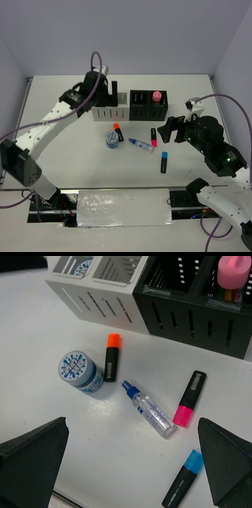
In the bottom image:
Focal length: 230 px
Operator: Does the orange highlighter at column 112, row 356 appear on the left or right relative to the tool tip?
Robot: left
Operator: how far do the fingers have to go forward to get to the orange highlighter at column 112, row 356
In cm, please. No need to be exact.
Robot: 28 cm
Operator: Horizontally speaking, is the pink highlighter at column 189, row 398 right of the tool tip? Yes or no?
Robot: yes
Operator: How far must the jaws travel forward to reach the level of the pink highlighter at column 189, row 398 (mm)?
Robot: 169 mm
